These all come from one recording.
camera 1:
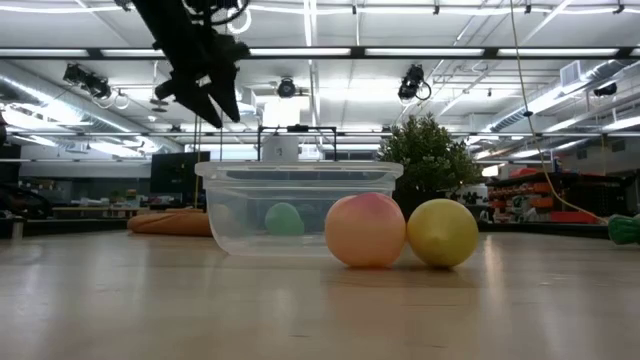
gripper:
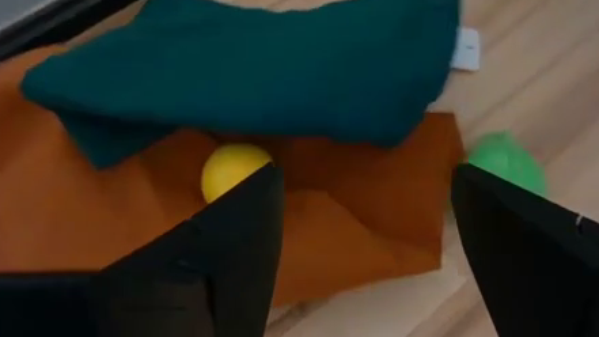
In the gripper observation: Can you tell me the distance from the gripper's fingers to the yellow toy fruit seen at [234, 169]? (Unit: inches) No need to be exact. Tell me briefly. It measures 6 inches.
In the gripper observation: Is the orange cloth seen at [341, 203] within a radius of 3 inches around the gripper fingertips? nope
